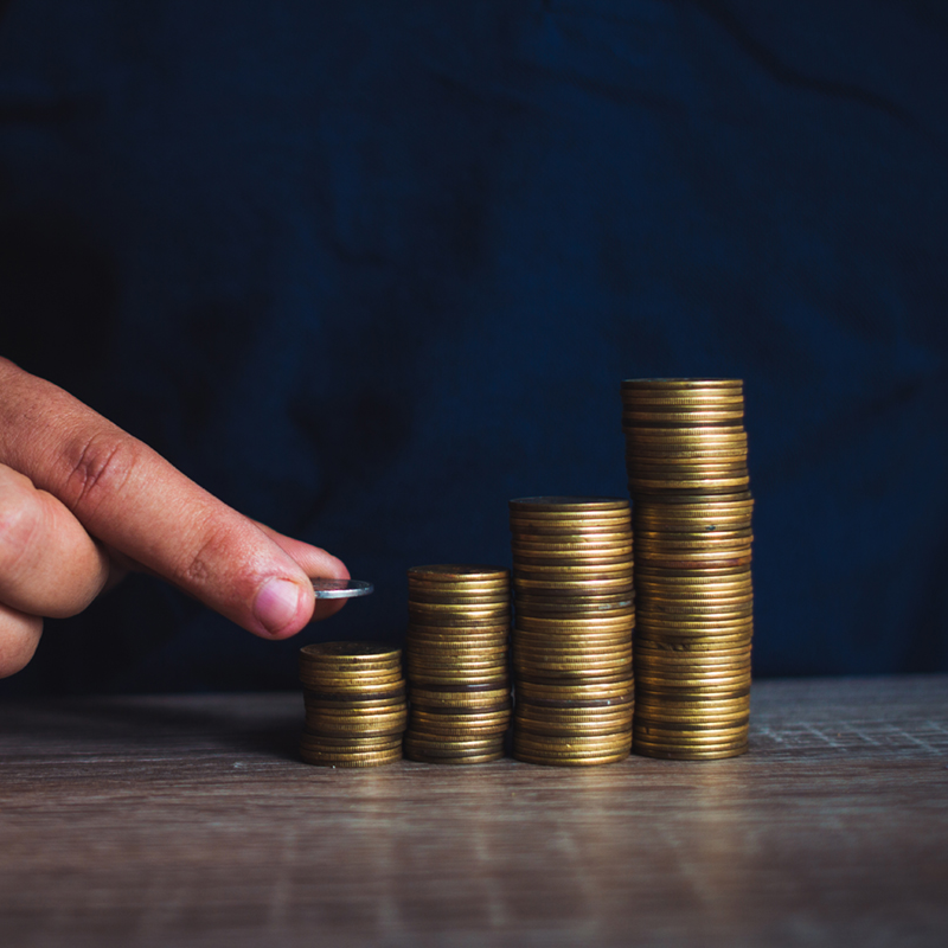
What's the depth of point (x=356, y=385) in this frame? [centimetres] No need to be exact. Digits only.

39

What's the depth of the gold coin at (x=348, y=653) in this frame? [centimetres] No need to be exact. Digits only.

31

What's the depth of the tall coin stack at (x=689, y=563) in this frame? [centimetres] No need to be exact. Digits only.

31

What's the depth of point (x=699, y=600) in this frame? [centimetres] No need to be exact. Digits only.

30

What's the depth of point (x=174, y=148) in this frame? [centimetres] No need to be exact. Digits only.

38

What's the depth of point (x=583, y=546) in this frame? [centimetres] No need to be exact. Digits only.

30

